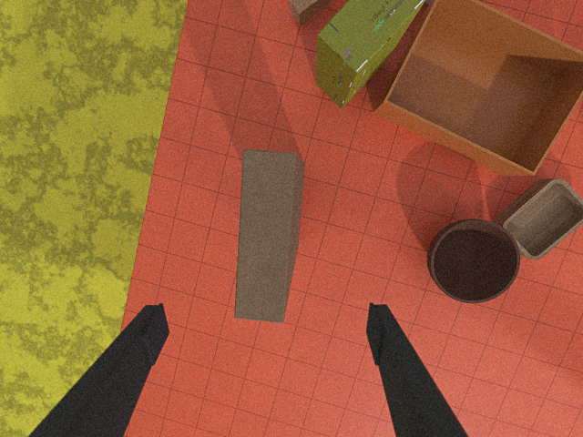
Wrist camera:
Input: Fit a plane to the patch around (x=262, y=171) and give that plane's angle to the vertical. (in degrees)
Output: 90°.
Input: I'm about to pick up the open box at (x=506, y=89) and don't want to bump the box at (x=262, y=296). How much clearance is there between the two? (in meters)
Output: 0.091 metres.
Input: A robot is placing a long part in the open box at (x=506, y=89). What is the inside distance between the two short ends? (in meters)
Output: 0.148 metres.
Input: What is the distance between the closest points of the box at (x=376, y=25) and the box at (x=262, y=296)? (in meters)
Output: 0.070 metres.
